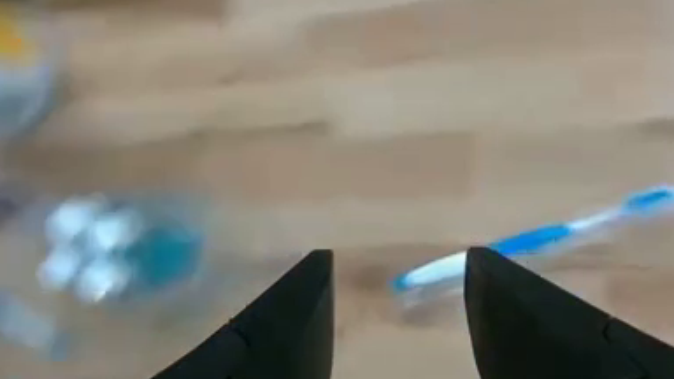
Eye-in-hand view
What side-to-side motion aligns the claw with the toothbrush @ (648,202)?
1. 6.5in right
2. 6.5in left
1. 6.5in right
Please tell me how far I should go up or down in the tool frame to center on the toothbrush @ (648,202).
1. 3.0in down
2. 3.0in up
1. 3.0in down
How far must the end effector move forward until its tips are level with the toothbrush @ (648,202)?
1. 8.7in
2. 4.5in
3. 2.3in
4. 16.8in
1. 8.7in
